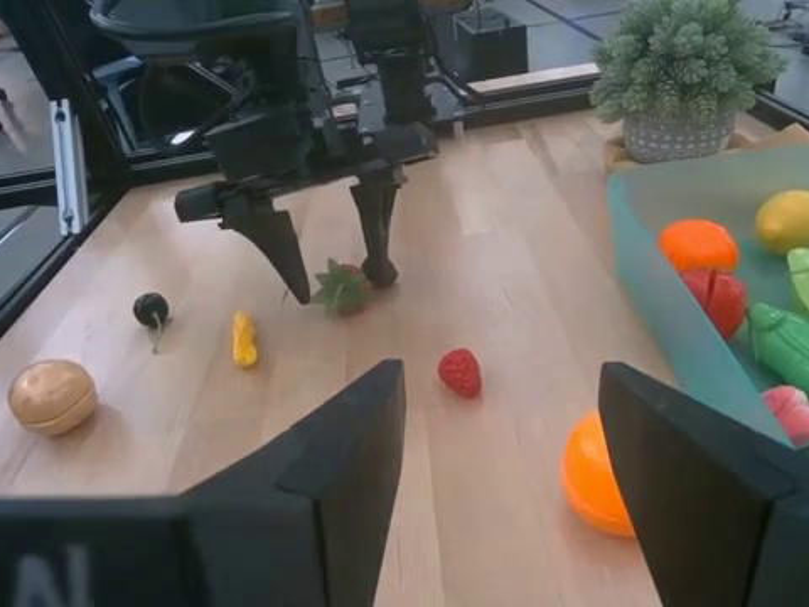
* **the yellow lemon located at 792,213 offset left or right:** Right by 21.0 cm.
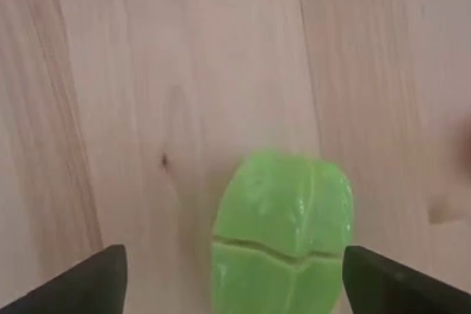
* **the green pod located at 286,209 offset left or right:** Right by 1.5 cm.
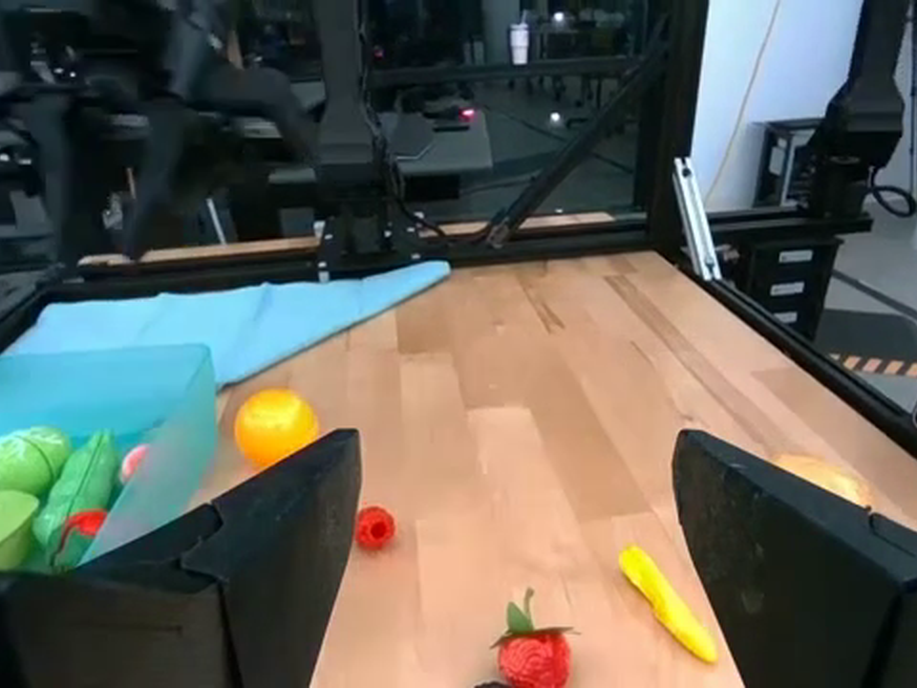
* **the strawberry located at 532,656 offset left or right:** Right by 1.9 cm.
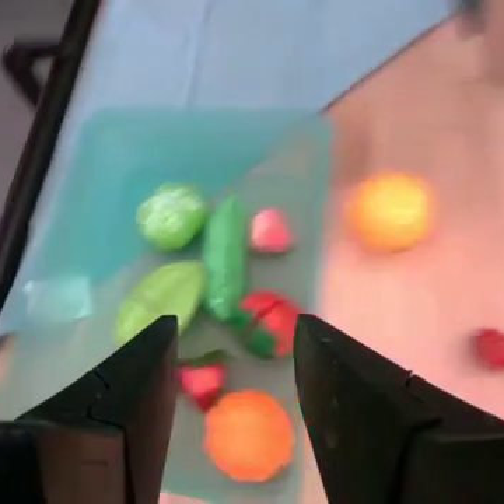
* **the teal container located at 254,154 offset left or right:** Right by 3.4 cm.
